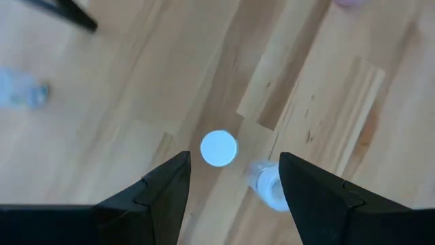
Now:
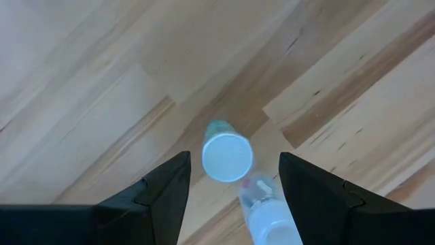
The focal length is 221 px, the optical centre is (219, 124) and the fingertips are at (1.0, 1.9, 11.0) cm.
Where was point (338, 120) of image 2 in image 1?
[294, 96]
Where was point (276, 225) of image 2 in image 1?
[274, 180]
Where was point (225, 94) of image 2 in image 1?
[205, 113]
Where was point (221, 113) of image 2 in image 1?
[209, 128]
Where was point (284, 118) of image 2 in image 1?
[254, 111]
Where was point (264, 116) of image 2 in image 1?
[240, 116]
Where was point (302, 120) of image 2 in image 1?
[268, 107]
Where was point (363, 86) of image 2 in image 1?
[298, 66]
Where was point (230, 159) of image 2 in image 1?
[223, 148]
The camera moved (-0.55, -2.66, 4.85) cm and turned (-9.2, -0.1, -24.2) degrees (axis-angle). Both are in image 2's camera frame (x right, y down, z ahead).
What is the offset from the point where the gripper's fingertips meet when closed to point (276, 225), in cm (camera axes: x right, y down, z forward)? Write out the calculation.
In image 1: (274, 180)
Lens distortion: small
Without the rotation = (274, 180) rotated by (9.2, 0.1, 24.2) degrees = (253, 161)
Shift in y = 161 - 225 = -64 px
Pixels from centre = 161 - 124 = 37 px
Depth = (focal length * move down - pixels from centre * move ahead) / shift = (221 * (-2.66) - 37 * 4.85) / (-64) = (-587.86 - 179.45) / (-64) = -767.31 / (-64) = 12.0 cm
Right of the camera = (x - centre x) * depth / focal length = (276 - 219) * 12.0 / 221 = 3.1 cm
Down from the camera = (y - centre y) * depth / focal length = (225 - 124) * 12.0 / 221 = 5.5 cm
Offset = (right, down, depth) - fingertips = (3.1, 5.5, 12.0) - (1.0, 1.9, 11.0) = (2.1, 3.6, 1.0) cm
Between the fingers? no
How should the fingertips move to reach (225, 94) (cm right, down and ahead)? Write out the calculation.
In image 1: (205, 113)
Lens distortion: small
Without the rotation = (205, 113) rotated by (9.2, 0.1, 24.2) degrees = (218, 73)
Shift in y = 73 - 94 = -21 px
Pixels from centre = 73 - 124 = -51 px
Depth = (focal length * move down - pixels from centre * move ahead) / shift = (221 * (-2.66) - (-51) * 4.85) / (-21) = (-587.86 - (-247.35)) / (-21) = -340.51 / (-21) = 16.2 cm
Right of the camera = (x - centre x) * depth / focal length = (225 - 219) * 16.2 / 221 = 0.4 cm
Down from the camera = (y - centre y) * depth / focal length = (94 - 124) * 16.2 / 221 = -2.2 cm
Offset = (right, down, depth) - fingertips = (0.4, -2.2, 16.2) - (1.0, 1.9, 11.0) = (-0.6, -4.1, 5.2) cm
Between the fingers? no
